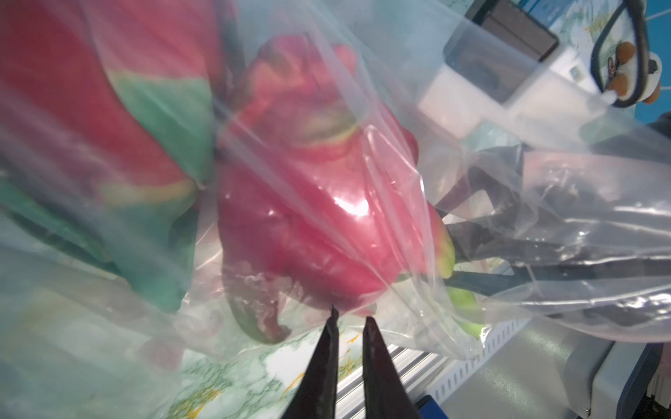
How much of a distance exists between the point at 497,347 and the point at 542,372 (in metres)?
0.188

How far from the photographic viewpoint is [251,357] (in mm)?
183

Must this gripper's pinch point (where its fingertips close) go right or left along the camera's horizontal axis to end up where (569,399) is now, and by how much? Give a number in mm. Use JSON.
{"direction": "right", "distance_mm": 494}

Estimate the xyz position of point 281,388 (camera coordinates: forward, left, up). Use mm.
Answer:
(200, 55, -153)

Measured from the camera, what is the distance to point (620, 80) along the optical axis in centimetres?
36.5

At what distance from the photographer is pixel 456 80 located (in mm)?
84

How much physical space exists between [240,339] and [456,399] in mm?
309

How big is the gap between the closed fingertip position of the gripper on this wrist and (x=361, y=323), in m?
0.131

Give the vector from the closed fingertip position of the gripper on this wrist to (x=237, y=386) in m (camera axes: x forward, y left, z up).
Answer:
(0.087, 0.085, -0.087)

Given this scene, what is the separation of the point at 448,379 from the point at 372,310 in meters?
0.261

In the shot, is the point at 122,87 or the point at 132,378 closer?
the point at 122,87

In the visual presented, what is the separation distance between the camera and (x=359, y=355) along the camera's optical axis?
23.3 centimetres

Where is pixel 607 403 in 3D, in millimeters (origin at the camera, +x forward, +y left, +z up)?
(534, -593, -444)

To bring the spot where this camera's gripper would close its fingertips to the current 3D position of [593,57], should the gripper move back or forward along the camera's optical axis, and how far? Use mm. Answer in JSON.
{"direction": "forward", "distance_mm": 247}

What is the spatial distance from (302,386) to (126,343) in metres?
0.155

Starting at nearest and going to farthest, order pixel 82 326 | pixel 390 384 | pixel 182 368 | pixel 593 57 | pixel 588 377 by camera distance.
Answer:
1. pixel 390 384
2. pixel 82 326
3. pixel 182 368
4. pixel 593 57
5. pixel 588 377

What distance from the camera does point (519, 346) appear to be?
37.4 centimetres

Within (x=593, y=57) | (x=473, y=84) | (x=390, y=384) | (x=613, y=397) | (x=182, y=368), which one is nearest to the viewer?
(x=390, y=384)

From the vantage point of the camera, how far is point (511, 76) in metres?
0.086

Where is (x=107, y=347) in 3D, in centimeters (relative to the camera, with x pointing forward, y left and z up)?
(14.1, 14.4, -8.5)

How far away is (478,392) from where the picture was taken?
0.339 metres

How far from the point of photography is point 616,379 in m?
0.531

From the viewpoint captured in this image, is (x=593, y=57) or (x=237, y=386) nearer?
(x=237, y=386)

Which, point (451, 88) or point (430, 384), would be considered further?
point (430, 384)

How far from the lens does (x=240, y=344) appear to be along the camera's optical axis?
177 millimetres
